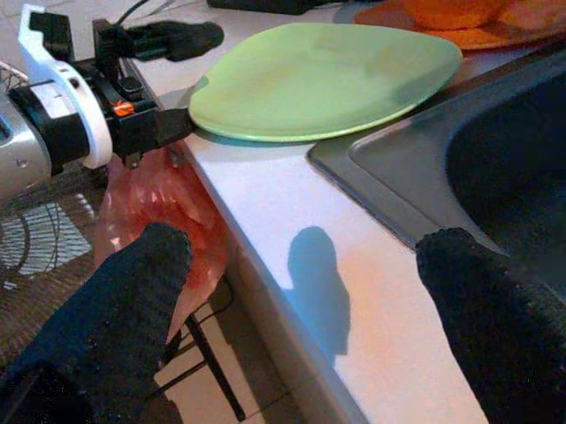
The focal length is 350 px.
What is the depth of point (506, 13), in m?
0.344
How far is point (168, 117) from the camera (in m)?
0.272
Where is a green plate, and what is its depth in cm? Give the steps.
Location: (299, 81)
Endpoints: (197, 83), (445, 83)
Size in pixels = 445 - 197 = 248 px
Actual size ≈ 22.3 cm
Depth = focal length × actual size / size in pixels = 350 × 22.3 / 248 = 31.5 cm
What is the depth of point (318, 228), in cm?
19.9
